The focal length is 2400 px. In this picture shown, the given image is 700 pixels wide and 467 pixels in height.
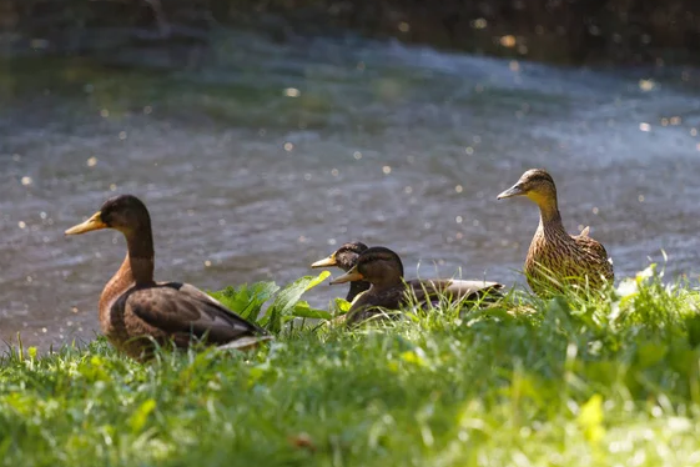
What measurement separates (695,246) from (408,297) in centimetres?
647

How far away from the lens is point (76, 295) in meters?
15.8

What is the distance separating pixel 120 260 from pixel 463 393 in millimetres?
9644

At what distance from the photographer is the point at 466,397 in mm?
7680

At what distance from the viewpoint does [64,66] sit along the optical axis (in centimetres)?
2906

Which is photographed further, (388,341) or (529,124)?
(529,124)

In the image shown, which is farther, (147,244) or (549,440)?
(147,244)

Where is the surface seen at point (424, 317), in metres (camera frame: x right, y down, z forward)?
(0.34, 0.38, 10.84)

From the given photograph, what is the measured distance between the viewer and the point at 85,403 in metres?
8.67

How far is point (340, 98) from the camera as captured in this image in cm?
2637

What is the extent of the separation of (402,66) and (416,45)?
8.68ft

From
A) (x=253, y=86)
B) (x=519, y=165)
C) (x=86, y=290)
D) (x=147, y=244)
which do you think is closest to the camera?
(x=147, y=244)

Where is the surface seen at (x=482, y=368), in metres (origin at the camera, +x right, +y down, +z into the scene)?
(0.46, 0.47, 8.27)

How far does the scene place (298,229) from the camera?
18.4 m

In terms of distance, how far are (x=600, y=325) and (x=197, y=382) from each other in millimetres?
1568

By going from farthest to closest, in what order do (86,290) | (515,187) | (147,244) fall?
(86,290) > (515,187) > (147,244)

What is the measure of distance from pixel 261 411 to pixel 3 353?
5807mm

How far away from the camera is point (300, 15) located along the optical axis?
3678 centimetres

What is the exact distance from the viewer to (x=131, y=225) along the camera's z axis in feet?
37.2

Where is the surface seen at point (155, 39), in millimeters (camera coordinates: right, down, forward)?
(-2637, -2628, 32499)

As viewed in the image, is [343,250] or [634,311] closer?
[634,311]

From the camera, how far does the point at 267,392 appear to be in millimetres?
8345

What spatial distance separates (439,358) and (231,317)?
2.09 metres
